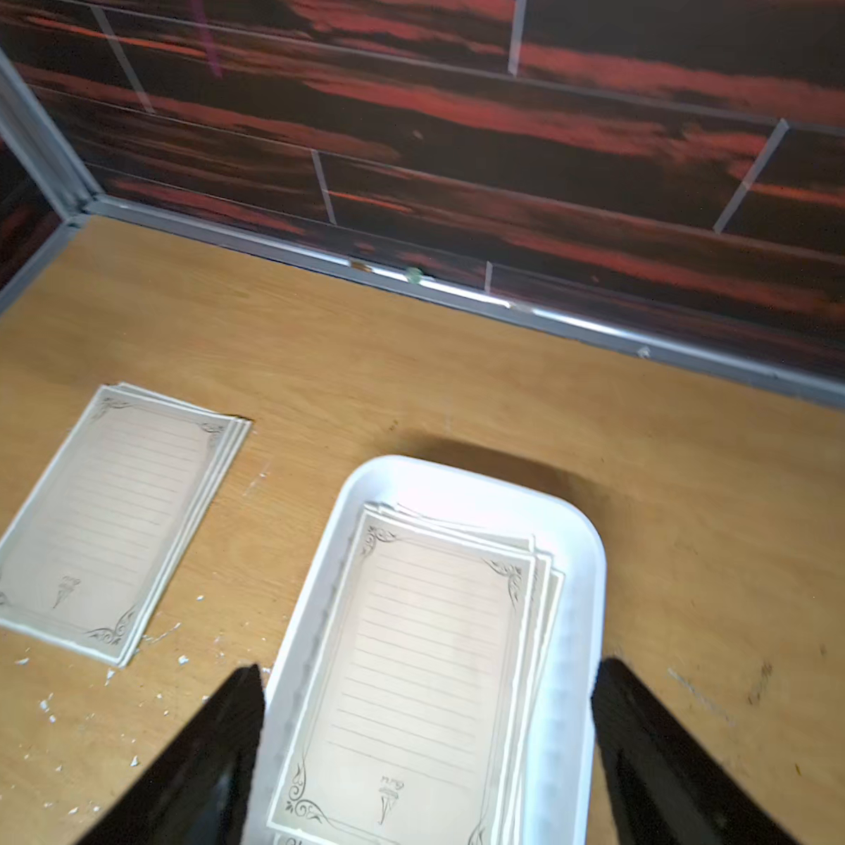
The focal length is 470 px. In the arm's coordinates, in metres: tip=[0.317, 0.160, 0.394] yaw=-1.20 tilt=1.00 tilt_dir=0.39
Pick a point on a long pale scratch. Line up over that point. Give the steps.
Long pale scratch: at (672, 673)
Going straight down, the gripper lands at: (425, 714)
Error right in the picture ≈ 0.225 m
Error up in the picture ≈ 0.034 m
Picture right, in the arm's axes = (cos(yaw), sin(yaw)) = (cos(-1.20), sin(-1.20)) = (0.362, -0.932)
Picture up, in the arm's axes = (-sin(yaw), cos(yaw)) = (0.932, 0.362)
Move = error right × picture right + error up × picture up = 0.225 × (0.362, -0.932) + 0.034 × (0.932, 0.362) = (0.113, -0.197) m
New position = tip + move = (0.317, 0.160) + (0.113, -0.197) = (0.430, -0.037) m
Distance to move = √(0.113² + (-0.197)²) = 0.227 m
Already lined up (within 0.02 m)? 0.227 ≥ 0.02, so no
